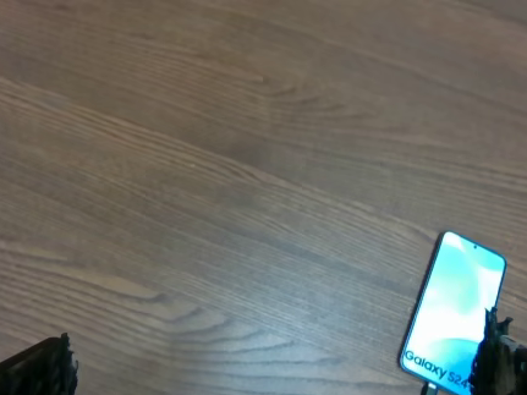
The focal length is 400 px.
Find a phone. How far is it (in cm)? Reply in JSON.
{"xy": [462, 285], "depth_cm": 40.8}
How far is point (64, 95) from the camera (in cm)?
43.9
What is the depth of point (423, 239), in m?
0.431
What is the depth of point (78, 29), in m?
0.474
